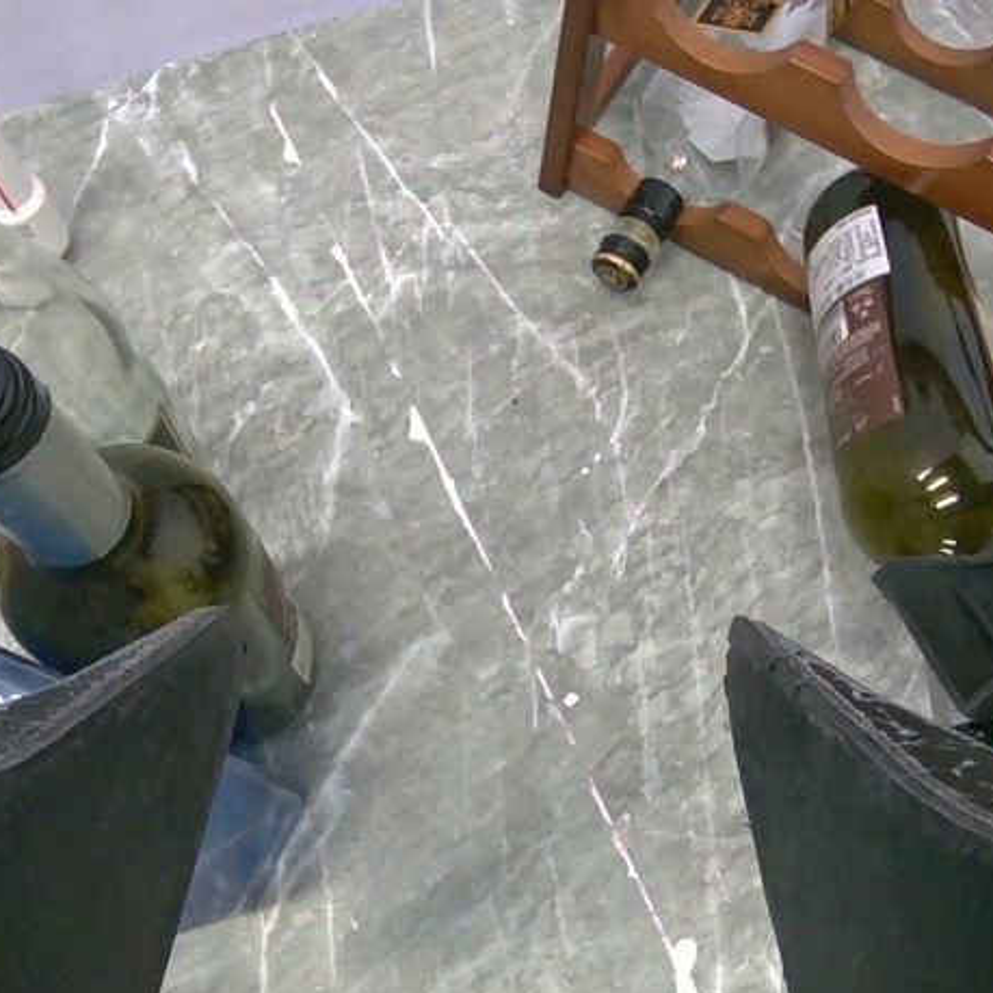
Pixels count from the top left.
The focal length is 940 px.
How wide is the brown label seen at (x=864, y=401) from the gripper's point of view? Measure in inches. approximately 1.3in
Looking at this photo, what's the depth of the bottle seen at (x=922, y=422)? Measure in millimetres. approximately 374mm
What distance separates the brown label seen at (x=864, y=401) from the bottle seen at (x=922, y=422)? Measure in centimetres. approximately 2.8cm
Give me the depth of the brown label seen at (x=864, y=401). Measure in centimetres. approximately 39.4cm
